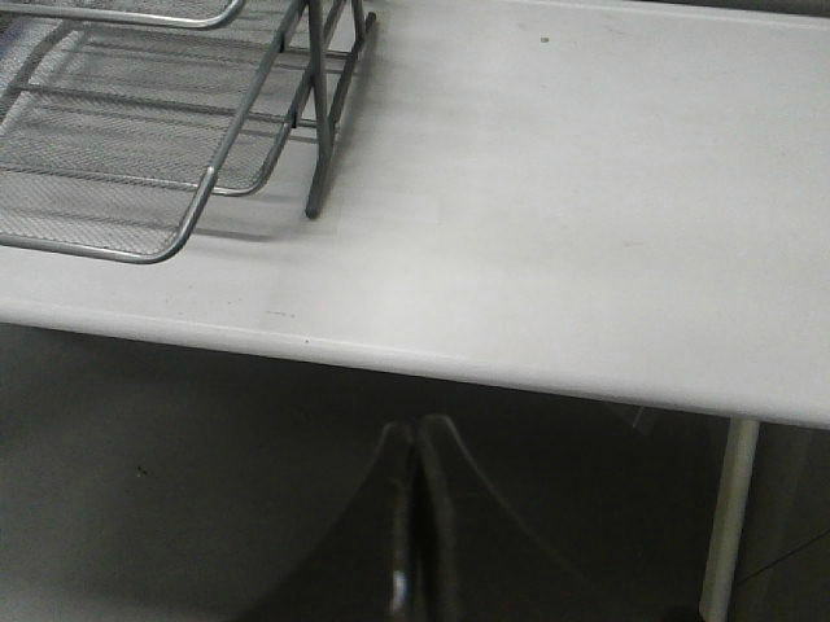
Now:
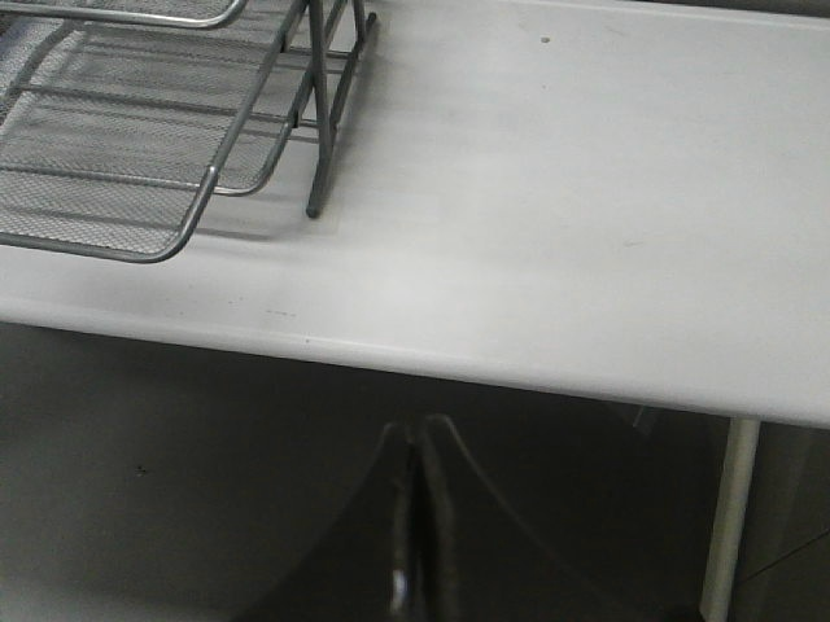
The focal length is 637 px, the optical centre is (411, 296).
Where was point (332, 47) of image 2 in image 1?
[331, 47]
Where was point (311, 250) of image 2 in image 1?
[311, 251]
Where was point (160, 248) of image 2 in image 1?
[158, 248]
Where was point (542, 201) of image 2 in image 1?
[542, 201]
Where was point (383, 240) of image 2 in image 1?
[382, 240]
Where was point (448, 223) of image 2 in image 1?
[447, 223]
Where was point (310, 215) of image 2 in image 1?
[309, 215]
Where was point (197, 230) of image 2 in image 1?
[196, 230]
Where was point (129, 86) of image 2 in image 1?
[127, 86]
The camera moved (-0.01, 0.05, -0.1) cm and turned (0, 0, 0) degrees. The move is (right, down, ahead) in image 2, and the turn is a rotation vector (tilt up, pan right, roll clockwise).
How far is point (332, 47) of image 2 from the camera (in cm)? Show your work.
Match in image 1: (331, 47)
Lens distortion: small
Without the rotation = (331, 47) rotated by (0, 0, 0) degrees = (331, 47)
Parallax in x = 331 - 332 = -1 px, too small to triangulate
Estimated depth ≈ 61.0 cm
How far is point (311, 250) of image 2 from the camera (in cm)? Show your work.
Match in image 1: (311, 251)
Lens distortion: small
Without the rotation = (311, 251) rotated by (0, 0, 0) degrees = (311, 251)
Parallax in y = 251 - 250 = 1 px, too small to triangulate
Estimated depth ≈ 47.8 cm
